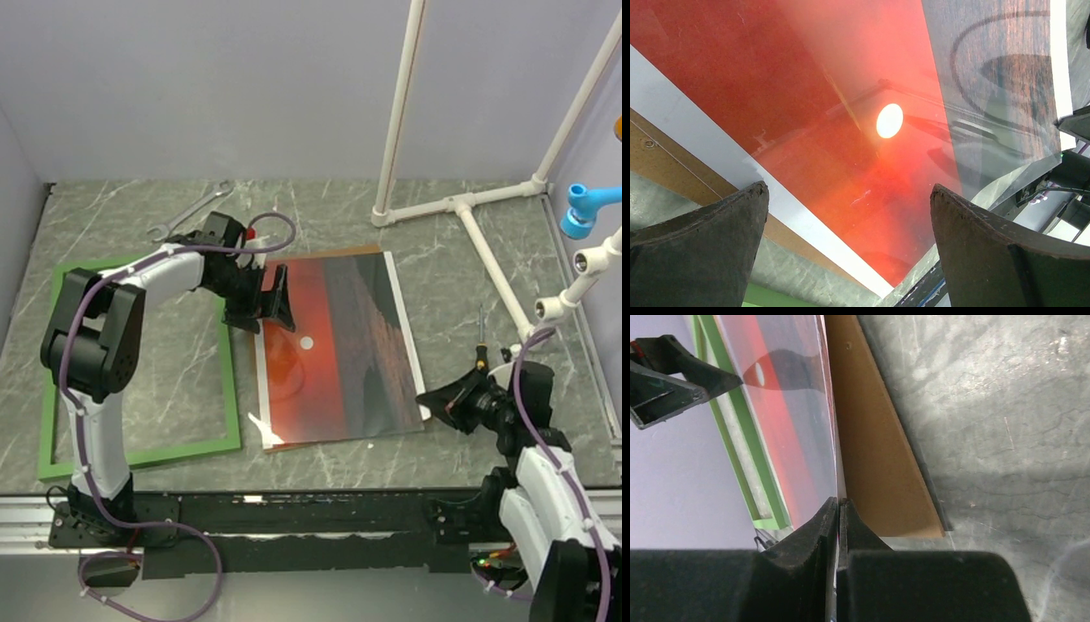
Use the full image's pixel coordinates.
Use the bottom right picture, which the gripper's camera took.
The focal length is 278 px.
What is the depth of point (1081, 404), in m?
0.08
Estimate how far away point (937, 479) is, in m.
0.14
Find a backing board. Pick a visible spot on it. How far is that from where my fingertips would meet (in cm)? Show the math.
Where the fingertips would meet: at (839, 502), depth ≈ 14.9 cm
Backing board: at (875, 455), depth ≈ 16.8 cm
Forward = object depth - fingertip depth = 16.8 - 14.9 = 1.9 cm
Right of the fingertips ≈ 2.1 cm
Down from the fingertips ≈ -2.6 cm
Straight-line distance = sqrt(forward^2 + right^2 + down^2) = sqrt(1.9^2 + 2.1^2 + (-2.6)^2) = 3.8 cm
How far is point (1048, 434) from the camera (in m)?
0.09
